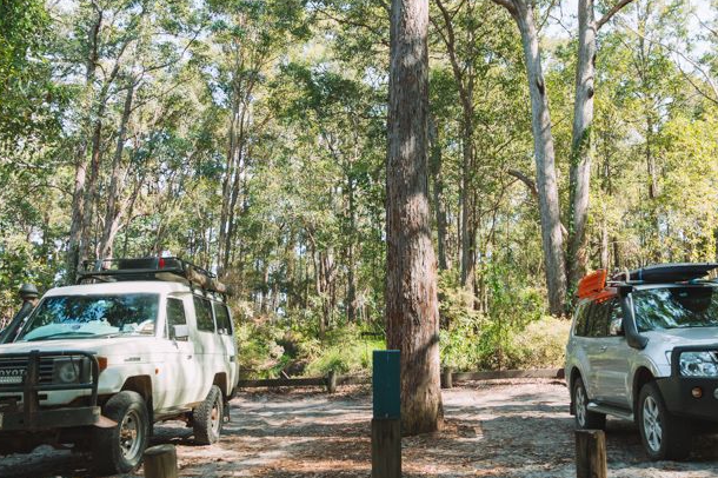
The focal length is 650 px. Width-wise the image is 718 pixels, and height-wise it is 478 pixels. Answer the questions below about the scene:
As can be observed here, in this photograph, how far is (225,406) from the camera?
1031 centimetres

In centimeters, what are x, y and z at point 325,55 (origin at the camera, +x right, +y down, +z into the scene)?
(-183, -1020, 3603)

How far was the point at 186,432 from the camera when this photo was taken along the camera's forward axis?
10.4 meters

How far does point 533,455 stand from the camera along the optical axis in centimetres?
708

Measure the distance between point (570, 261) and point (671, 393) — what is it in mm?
14543

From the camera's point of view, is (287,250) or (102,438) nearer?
(102,438)

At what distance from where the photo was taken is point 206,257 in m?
49.6

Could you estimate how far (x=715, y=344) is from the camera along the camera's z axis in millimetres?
5848

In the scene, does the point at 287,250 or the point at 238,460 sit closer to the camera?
the point at 238,460

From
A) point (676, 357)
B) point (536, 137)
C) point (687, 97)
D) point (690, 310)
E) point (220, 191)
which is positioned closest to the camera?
point (676, 357)

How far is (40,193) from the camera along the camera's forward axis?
128ft

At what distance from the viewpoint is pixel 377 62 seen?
32.2m

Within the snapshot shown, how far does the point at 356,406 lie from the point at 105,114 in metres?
20.0

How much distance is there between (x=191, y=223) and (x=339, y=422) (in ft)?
121

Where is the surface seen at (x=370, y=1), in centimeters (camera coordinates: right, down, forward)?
(49, -1009, 2724)

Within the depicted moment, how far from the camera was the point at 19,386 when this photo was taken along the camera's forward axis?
6.57 m

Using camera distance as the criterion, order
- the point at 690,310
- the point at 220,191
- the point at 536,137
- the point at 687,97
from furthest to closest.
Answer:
the point at 220,191 > the point at 687,97 > the point at 536,137 > the point at 690,310

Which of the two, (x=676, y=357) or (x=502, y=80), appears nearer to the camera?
(x=676, y=357)

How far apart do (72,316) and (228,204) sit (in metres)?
26.6

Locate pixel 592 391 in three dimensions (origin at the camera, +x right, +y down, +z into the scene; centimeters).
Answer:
(293, 191, 799)

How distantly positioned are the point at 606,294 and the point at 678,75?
29.0 m

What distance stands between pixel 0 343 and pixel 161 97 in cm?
2622

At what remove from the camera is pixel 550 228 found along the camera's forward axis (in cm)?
2008
